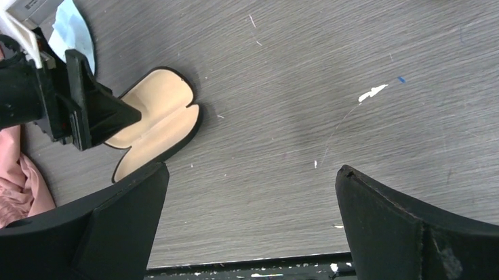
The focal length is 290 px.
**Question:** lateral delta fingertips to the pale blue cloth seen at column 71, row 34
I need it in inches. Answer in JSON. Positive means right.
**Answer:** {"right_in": -10.4}

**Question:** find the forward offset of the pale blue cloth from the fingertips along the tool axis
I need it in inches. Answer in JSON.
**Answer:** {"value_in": 12.0}

